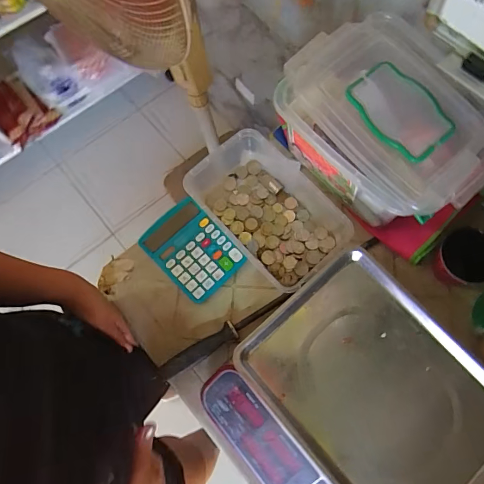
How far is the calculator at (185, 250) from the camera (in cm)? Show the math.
Edges: (160, 217), (224, 284)
True span: about 15.3 cm
Apparent span = sqrt((224 - 160)^2 + (284 - 217)^2) = 93 px
Focal length: about 360 px
Distance from the camera = focal length * true span / apparent span = 360 * 15.3 / 93 = 59.2 cm
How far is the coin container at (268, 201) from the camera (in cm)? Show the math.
Edges: (217, 148), (323, 265)
True span: about 26.7 cm
Apparent span = sqrt((323 - 217)^2 + (265 - 148)^2) = 158 px
Distance from the camera = focal length * true span / apparent span = 360 * 26.7 / 158 = 60.8 cm
